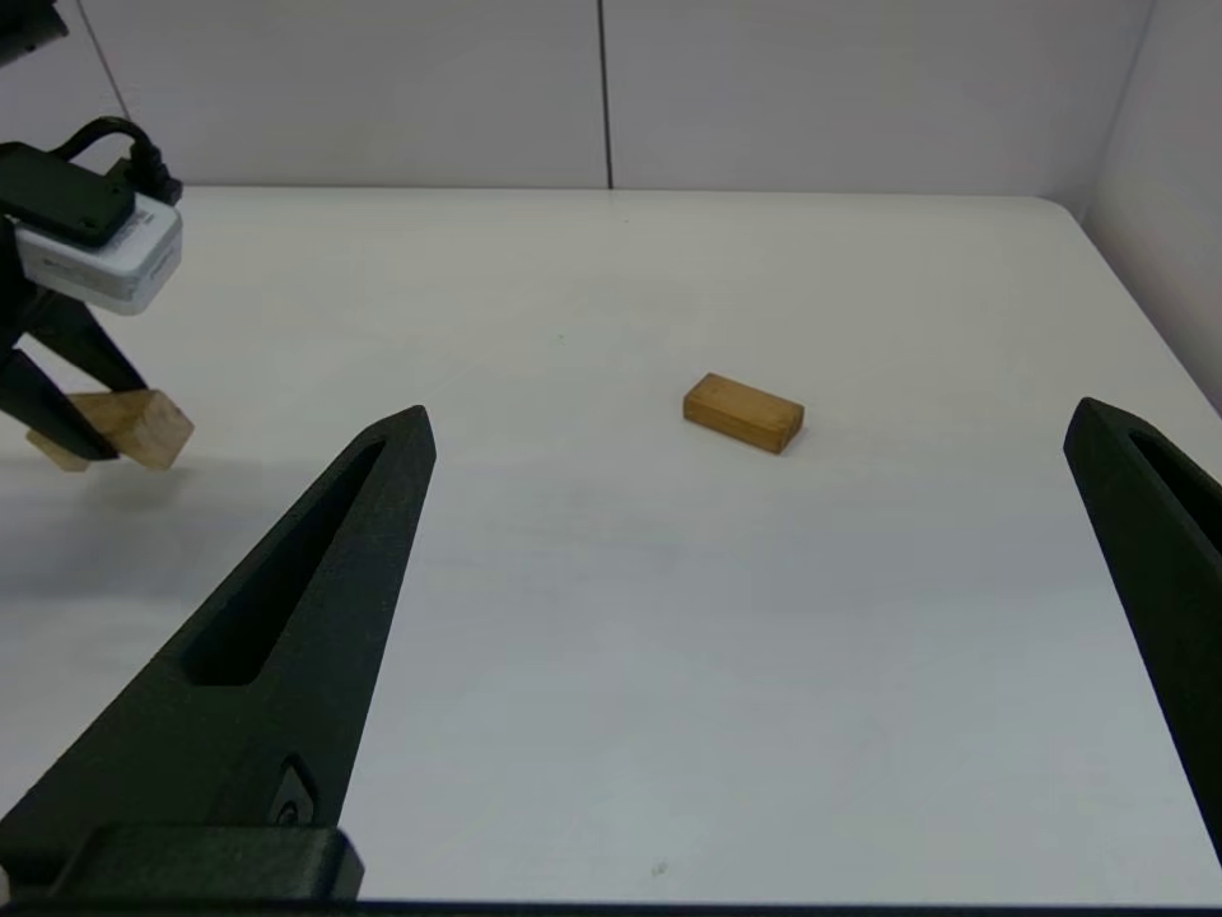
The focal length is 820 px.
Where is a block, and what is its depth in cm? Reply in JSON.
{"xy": [735, 409], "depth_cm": 43.3}
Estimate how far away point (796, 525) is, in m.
0.386
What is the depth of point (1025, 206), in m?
0.682
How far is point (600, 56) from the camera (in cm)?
61.4
